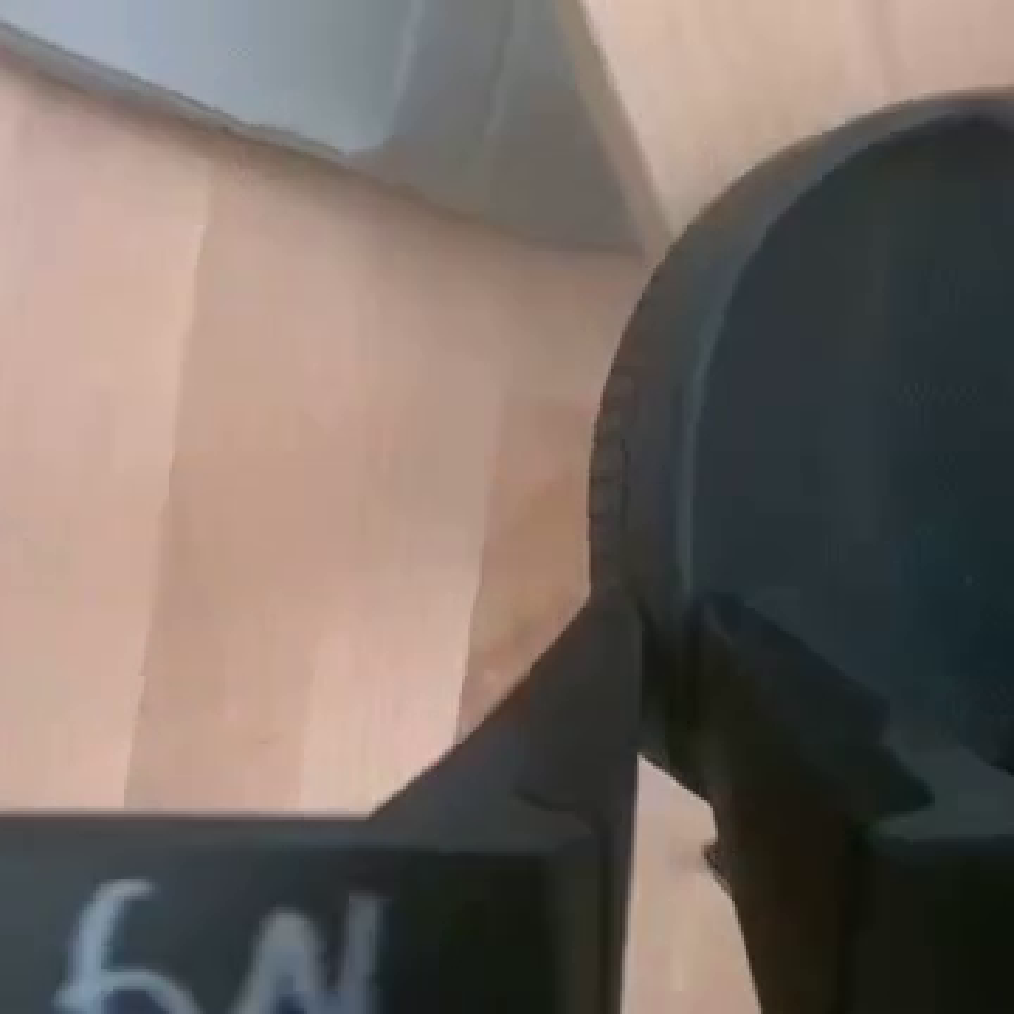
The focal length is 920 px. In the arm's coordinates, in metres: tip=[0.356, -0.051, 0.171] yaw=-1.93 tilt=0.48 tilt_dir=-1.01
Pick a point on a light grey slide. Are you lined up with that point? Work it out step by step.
Light grey slide: at (415, 88)
Going straight down, the gripper lands at: (658, 661)
Error right in the picture ≈ -0.013 m
Error up in the picture ≈ 0.120 m
Picture right, in the arm's axes = (cos(yaw), sin(yaw)) = (cos(-1.93), sin(-1.93)) = (-0.352, -0.936)
Picture up, in the arm's axes = (-sin(yaw), cos(yaw)) = (0.936, -0.352)
Move = error right * picture right + error up * picture up = -0.013 * (-0.352, -0.936) + 0.120 * (0.936, -0.352) = (0.117, -0.030) m
Target = tip + move = (0.356, -0.051) + (0.117, -0.030) = (0.473, -0.081) m
Length of the move = sqrt(0.117^2 + (-0.030)^2) = 0.121 m
Lined up (within 0.02 m)? 0.121 >= 0.02, so no
